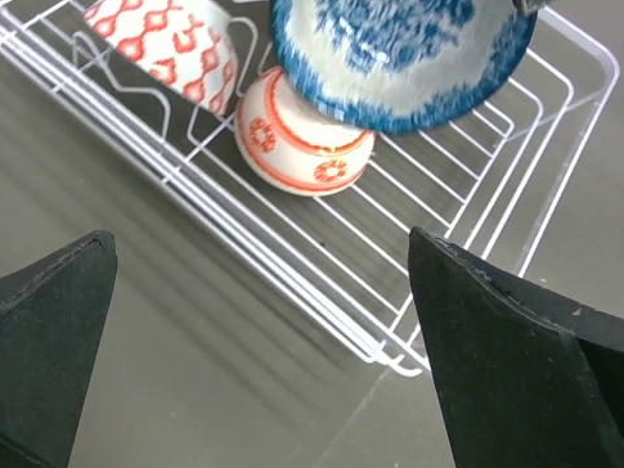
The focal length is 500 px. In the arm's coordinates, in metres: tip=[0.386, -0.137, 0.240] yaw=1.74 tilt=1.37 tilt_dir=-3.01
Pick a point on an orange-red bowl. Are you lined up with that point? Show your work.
Orange-red bowl: at (305, 145)
Where the gripper would land if it went straight down: (204, 357)
Gap right in the image: about 0.058 m
Gap up in the image: about 0.133 m
Image right, in the arm's axes = (cos(yaw), sin(yaw)) = (cos(1.74), sin(1.74)) = (-0.168, 0.986)
Image up, in the arm's axes = (-sin(yaw), cos(yaw)) = (-0.986, -0.168)
Move = gap right * image right + gap up * image up = 0.058 * (-0.168, 0.986) + 0.133 * (-0.986, -0.168) = (-0.141, 0.035) m
Target = tip + move = (0.386, -0.137) + (-0.141, 0.035) = (0.245, -0.102) m
Length of the move = sqrt((-0.141)^2 + 0.035^2) = 0.145 m
Lined up (within 0.02 m)? 0.145 >= 0.02, so no
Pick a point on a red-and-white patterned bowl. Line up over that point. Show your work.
Red-and-white patterned bowl: at (166, 41)
Where the gripper would land if it went straight down: (204, 357)
Gap right in the image: about -0.041 m
Gap up in the image: about 0.160 m
Image right, in the arm's axes = (cos(yaw), sin(yaw)) = (cos(1.74), sin(1.74)) = (-0.168, 0.986)
Image up, in the arm's axes = (-sin(yaw), cos(yaw)) = (-0.986, -0.168)
Move = gap right * image right + gap up * image up = -0.041 * (-0.168, 0.986) + 0.160 * (-0.986, -0.168) = (-0.151, -0.067) m
Target = tip + move = (0.386, -0.137) + (-0.151, -0.067) = (0.235, -0.204) m
Length of the move = sqrt((-0.151)^2 + (-0.067)^2) = 0.165 m
Lined up before moving (within 0.02 m)? 0.165 >= 0.02, so no
